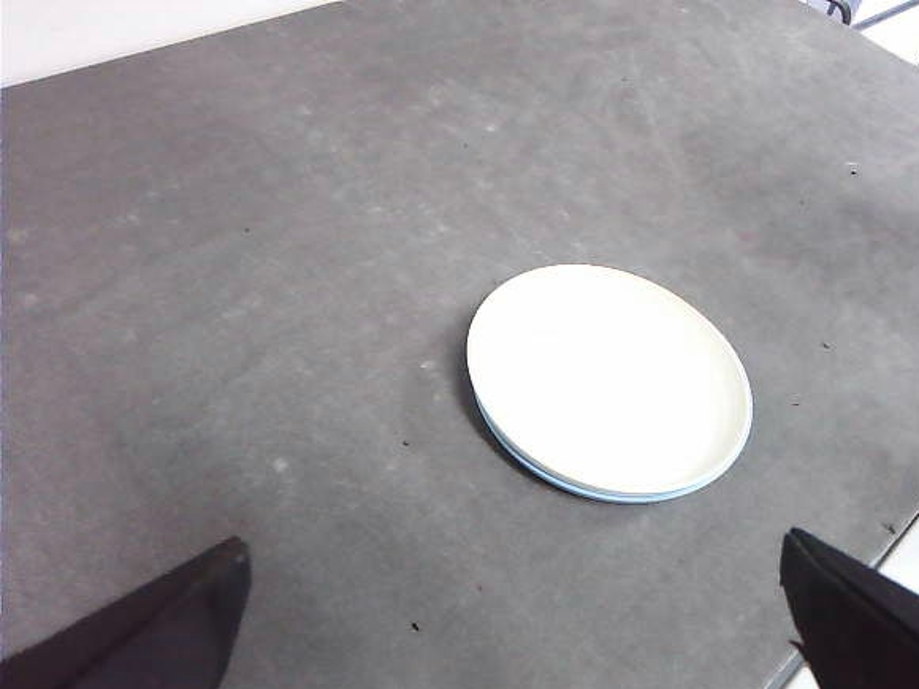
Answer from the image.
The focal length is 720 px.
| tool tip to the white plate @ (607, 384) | 0.407 m |
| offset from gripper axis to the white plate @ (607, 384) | right: 0.064 m, down: 0.115 m |
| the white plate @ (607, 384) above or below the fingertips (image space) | above |
